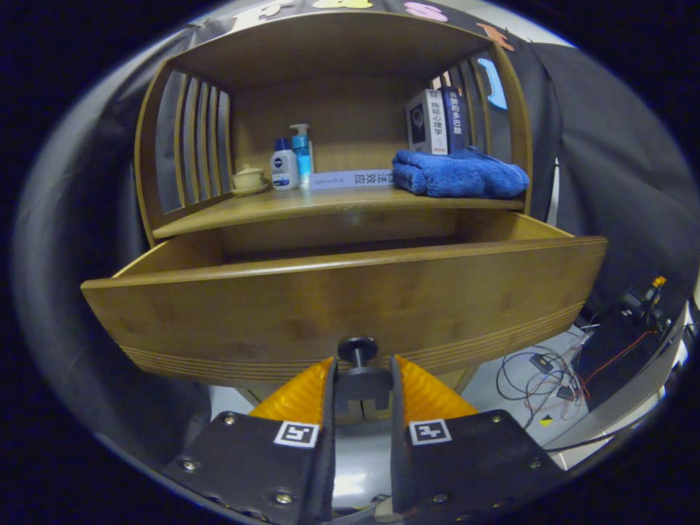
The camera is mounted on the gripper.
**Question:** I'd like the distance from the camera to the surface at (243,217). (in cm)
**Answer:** Approximately 25.6 centimeters

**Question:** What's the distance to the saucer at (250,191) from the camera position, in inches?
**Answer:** Approximately 18.6 inches

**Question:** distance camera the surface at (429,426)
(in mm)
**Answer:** Approximately 60 millimeters

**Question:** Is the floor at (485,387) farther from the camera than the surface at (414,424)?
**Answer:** Yes

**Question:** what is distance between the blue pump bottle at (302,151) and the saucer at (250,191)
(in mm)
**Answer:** Approximately 150 millimeters

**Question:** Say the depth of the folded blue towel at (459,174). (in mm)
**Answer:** Approximately 244 millimeters

